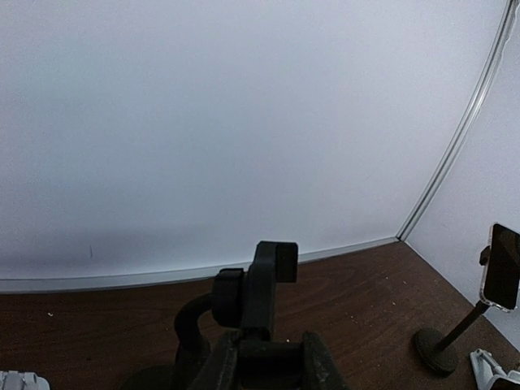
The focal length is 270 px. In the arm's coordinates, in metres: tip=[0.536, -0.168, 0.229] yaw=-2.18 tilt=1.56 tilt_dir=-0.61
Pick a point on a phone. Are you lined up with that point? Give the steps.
Phone: at (499, 288)
Going straight down, the gripper lands at: (270, 344)
Error right in the picture: about 0.381 m
Error up in the picture: about 0.158 m
Picture right, in the arm's axes = (cos(yaw), sin(yaw)) = (cos(-2.18), sin(-2.18)) = (-0.572, -0.820)
Picture up, in the arm's axes = (-sin(yaw), cos(yaw)) = (0.820, -0.572)
Move = error right * picture right + error up * picture up = 0.381 * (-0.572, -0.820) + 0.158 * (0.820, -0.572) = (-0.088, -0.403) m
Goal = tip + move = (0.536, -0.168) + (-0.088, -0.403) = (0.448, -0.571) m
Length of the move = sqrt((-0.088)^2 + (-0.403)^2) = 0.412 m
Lined up (within 0.02 m)? 0.412 >= 0.02, so no
